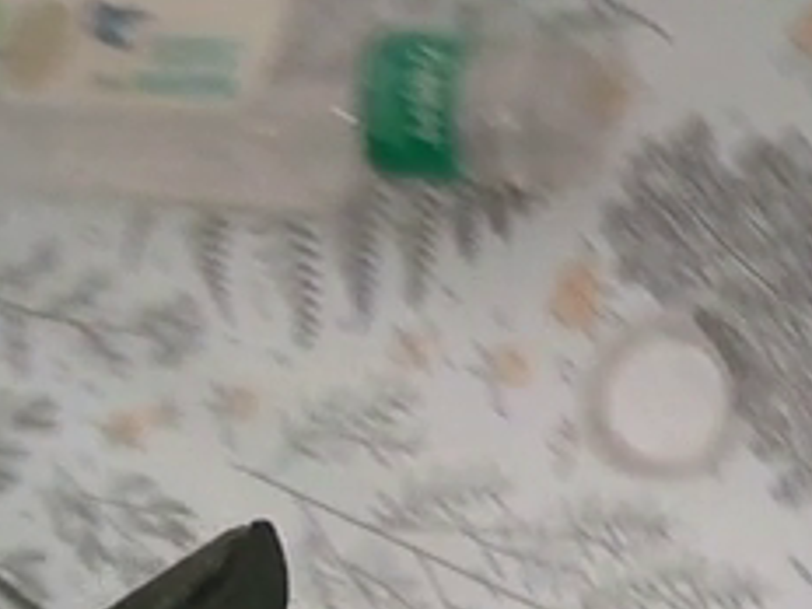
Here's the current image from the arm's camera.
Operator: If every pixel's y were replaced by height minus y, which side would the white bottle cap at <663, 397> land on, right or left?
Robot: right
Operator: If a divider is placed between the pale-labelled bottle at <162, 82> and the white bottle cap at <663, 397>, on which side of it in the image does the pale-labelled bottle at <162, 82> end up, left or right?
Robot: left
Operator: Scanning the photo from top to bottom, which of the pale-labelled bottle at <162, 82> or the white bottle cap at <663, 397> would you reach first?
Robot: the pale-labelled bottle
Operator: Once the photo is flipped left to right, which side of the frame holds the pale-labelled bottle at <162, 82>, right or left?
Robot: right
Operator: Sweeping your gaze down the frame from its upper edge, which would you notice first, the white bottle cap at <663, 397> or the pale-labelled bottle at <162, 82>?
Robot: the pale-labelled bottle
